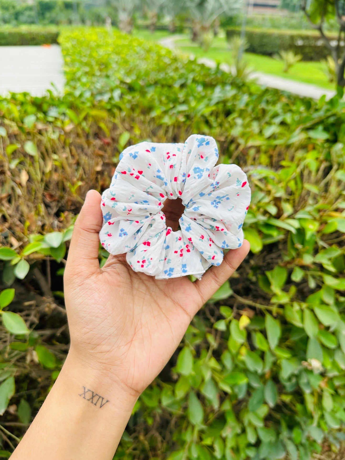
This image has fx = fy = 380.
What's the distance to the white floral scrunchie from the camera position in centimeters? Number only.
27.0
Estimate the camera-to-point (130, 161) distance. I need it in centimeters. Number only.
26.6
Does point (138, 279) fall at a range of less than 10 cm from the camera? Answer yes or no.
No
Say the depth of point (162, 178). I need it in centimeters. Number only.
26.8
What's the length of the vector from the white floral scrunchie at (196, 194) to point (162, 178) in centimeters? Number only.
2.6
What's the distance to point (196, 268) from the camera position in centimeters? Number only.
27.1
